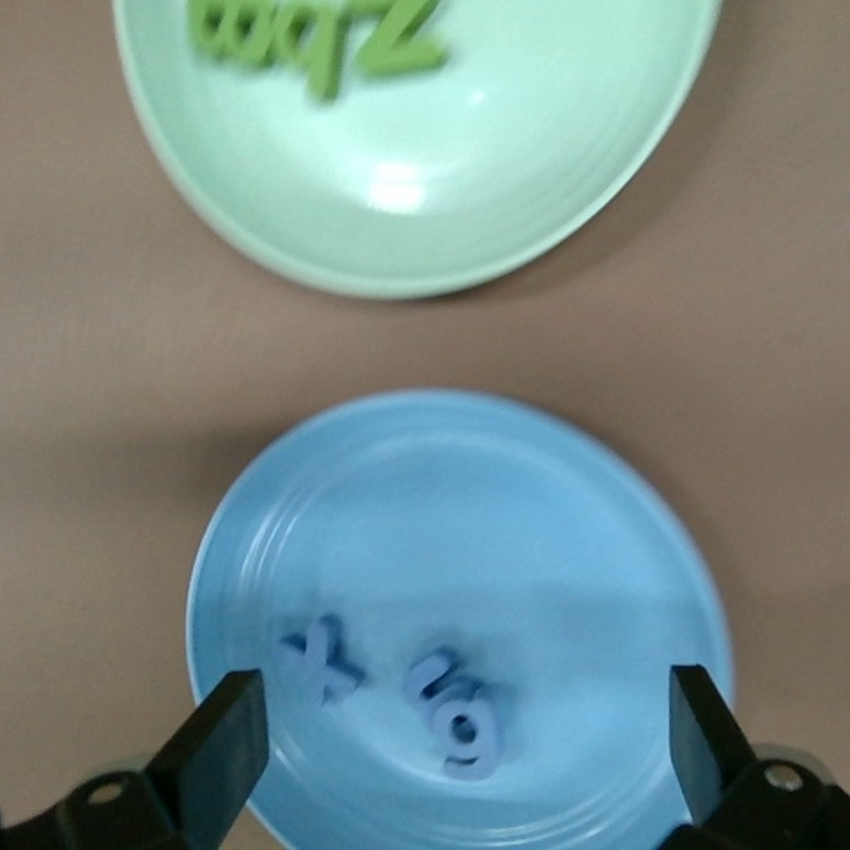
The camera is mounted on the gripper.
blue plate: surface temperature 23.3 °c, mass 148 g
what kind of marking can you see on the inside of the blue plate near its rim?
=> faint curved rings
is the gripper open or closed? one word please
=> open
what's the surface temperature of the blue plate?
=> the blue plate's surface temperature is 23.3 °c.
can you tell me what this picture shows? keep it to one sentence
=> a gripper's two dark fingers are over a blue plate holding a few blue letter-shaped pieces, with a pale green dish of green letter pieces beyond it on a brownish surface.
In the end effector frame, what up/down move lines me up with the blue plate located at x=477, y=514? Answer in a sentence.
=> Offset is 1.7 cm up.
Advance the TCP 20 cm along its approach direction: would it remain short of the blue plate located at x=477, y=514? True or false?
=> False.
